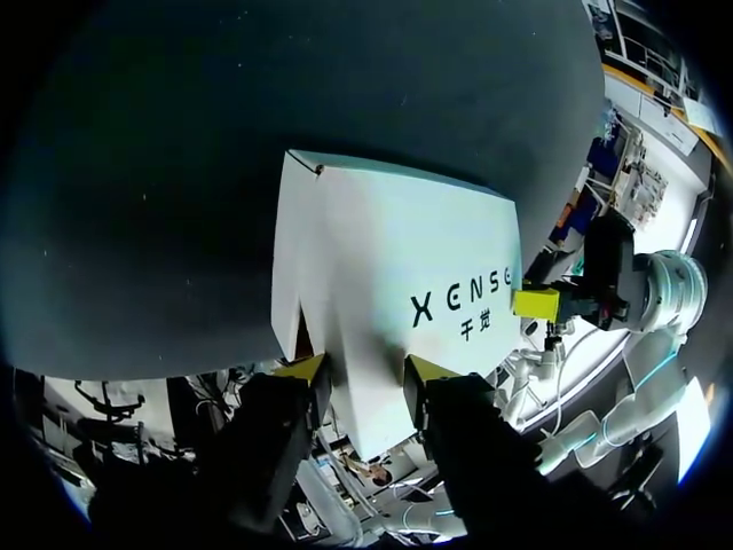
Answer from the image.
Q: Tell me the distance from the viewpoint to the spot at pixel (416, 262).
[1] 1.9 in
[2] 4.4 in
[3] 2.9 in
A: [2] 4.4 in
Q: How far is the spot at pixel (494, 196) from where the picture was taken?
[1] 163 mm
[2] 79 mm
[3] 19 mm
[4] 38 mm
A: [1] 163 mm
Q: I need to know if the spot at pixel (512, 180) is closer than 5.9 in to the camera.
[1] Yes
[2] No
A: [2] No
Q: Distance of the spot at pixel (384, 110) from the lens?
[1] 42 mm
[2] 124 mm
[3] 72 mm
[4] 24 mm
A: [2] 124 mm
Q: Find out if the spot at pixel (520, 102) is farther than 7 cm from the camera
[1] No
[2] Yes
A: [2] Yes
